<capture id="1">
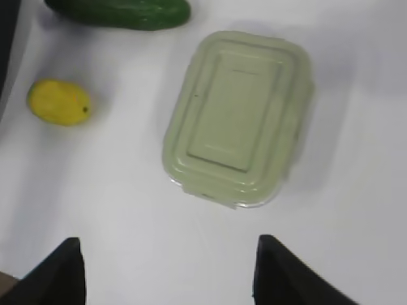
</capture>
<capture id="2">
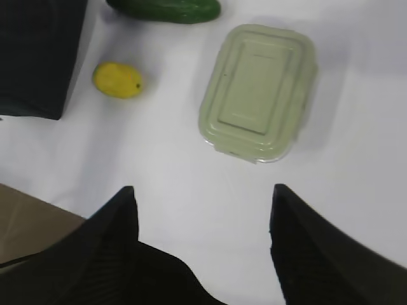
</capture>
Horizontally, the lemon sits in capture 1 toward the left.
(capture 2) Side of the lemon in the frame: left.
